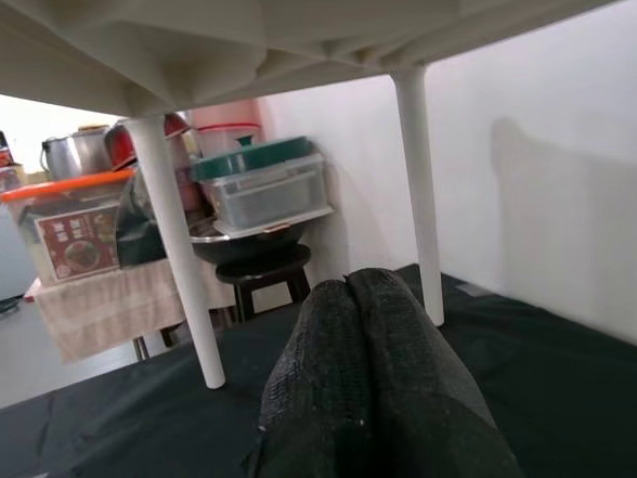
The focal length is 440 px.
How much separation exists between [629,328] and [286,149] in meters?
0.793

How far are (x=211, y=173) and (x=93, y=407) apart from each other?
24.54 inches

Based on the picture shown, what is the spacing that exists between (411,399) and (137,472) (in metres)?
0.515

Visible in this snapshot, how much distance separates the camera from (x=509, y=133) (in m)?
0.613

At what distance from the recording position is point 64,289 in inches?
49.71

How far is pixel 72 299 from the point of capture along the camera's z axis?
50.23 inches

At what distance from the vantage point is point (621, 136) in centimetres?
48.3

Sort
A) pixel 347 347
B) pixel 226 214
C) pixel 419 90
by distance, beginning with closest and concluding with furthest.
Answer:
pixel 347 347 → pixel 419 90 → pixel 226 214

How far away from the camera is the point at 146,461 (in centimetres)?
48.5

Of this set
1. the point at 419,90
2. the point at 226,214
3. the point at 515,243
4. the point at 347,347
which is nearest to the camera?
the point at 347,347

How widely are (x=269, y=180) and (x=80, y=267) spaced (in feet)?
2.128

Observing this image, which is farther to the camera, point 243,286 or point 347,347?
point 243,286

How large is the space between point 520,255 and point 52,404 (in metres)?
0.724

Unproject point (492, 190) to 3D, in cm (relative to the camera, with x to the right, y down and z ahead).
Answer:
(26.8, -7.5, 67.3)

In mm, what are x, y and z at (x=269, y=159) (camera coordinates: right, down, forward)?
(-121, -193, 1077)

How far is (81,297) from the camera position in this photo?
128.6 centimetres

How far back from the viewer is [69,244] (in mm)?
1257

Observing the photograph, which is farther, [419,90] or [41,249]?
[41,249]

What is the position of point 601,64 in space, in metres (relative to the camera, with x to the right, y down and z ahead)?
(0.313, -0.193, 0.480)

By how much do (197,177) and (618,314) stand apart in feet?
3.057

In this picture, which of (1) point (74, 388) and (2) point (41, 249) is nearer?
(1) point (74, 388)

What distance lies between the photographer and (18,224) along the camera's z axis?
3.996 feet

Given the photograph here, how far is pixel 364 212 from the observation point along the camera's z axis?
101.3 centimetres
